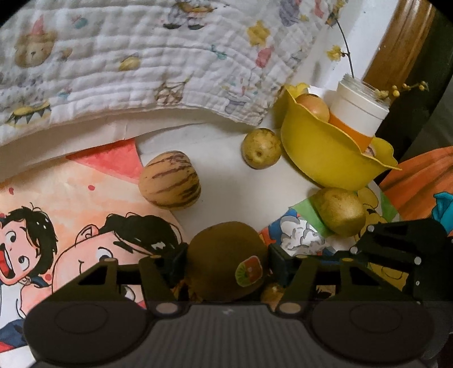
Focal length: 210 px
Tell me if the striped melon-like fruit located at (170,180) would slide into a 3.6 inches opening without touching the sides. Yes or no? -> Yes
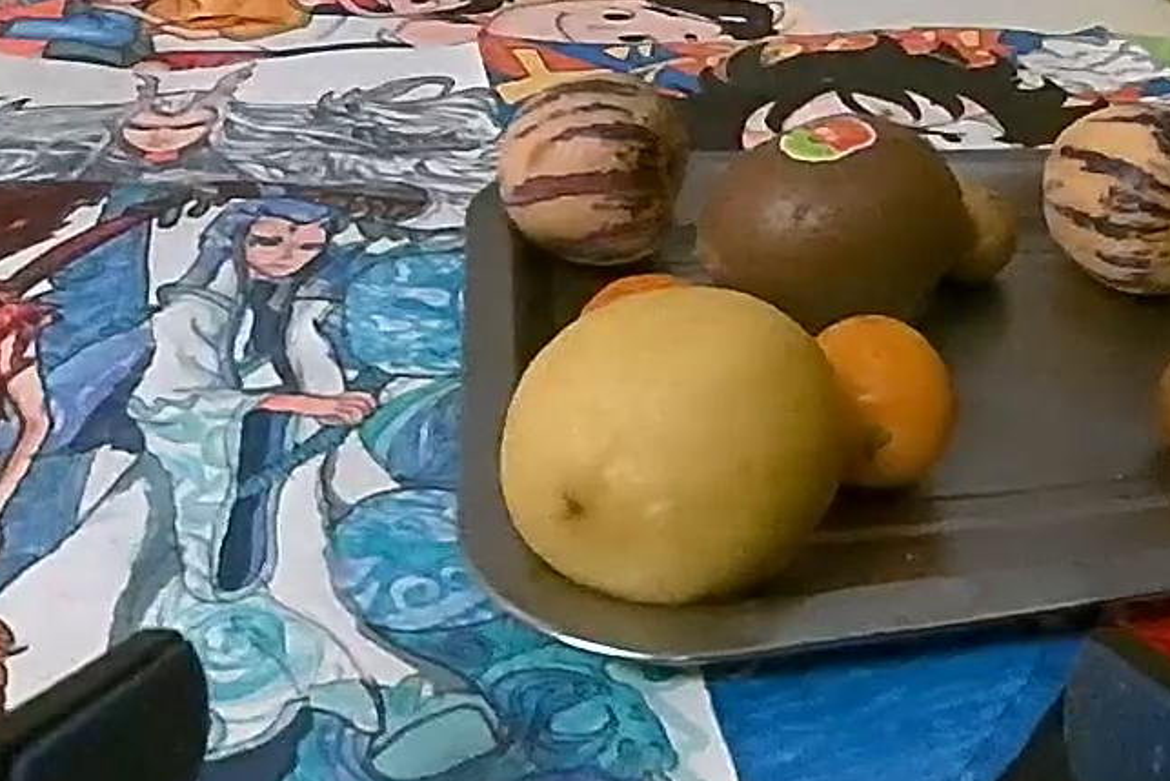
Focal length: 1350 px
Tell me if the large yellow pear would slide into a 0.9 inches opening without touching the sides. Yes or no? -> No
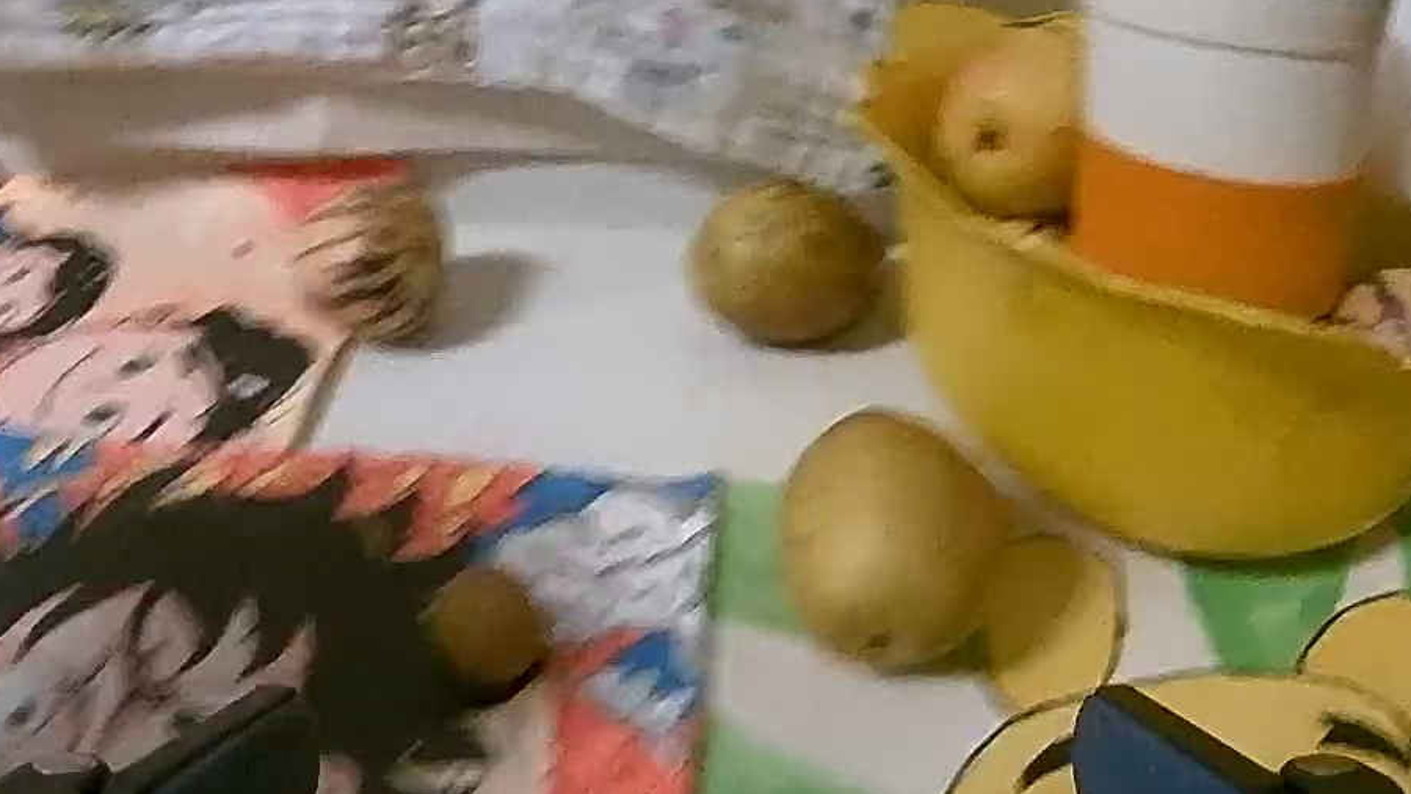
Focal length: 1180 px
Tell me if the small brown fruit located at (488,628) would slide into a 0.4 inches opening without touching the sides. Yes or no? -> No
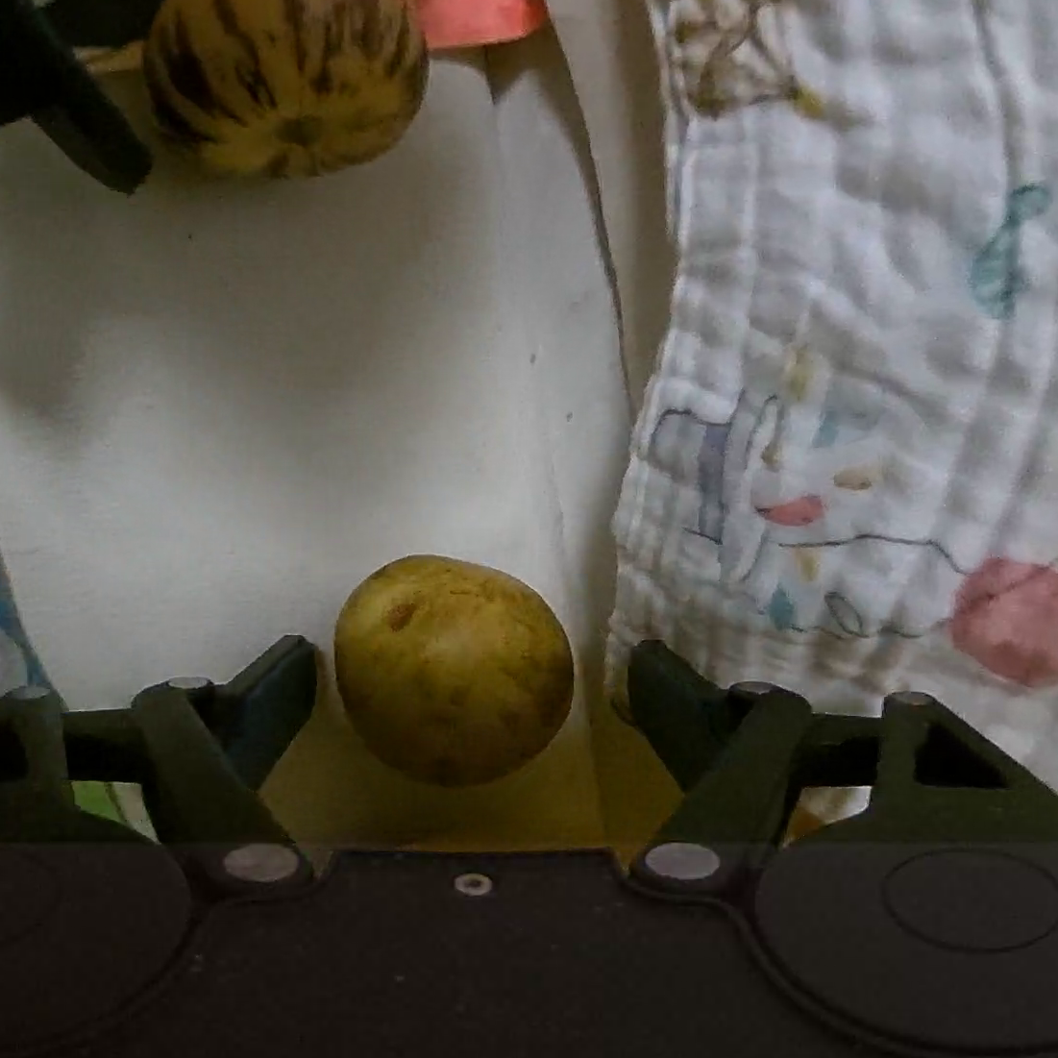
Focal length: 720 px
Tell me if the plain yellow fruit would slide into a 0.96 inches opening without touching the sides. Yes or no? -> No
